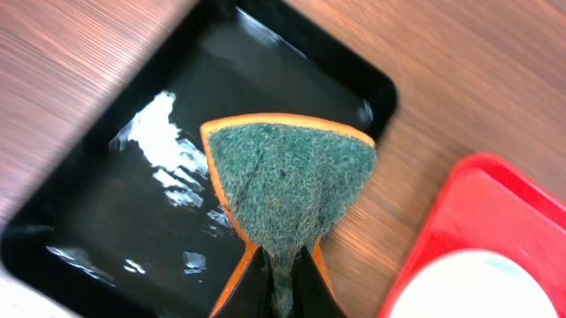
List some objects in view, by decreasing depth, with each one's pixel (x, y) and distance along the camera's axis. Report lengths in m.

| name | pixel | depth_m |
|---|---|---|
| red tray | [485, 202] | 0.288 |
| white plate | [474, 283] | 0.273 |
| black tray | [111, 231] | 0.223 |

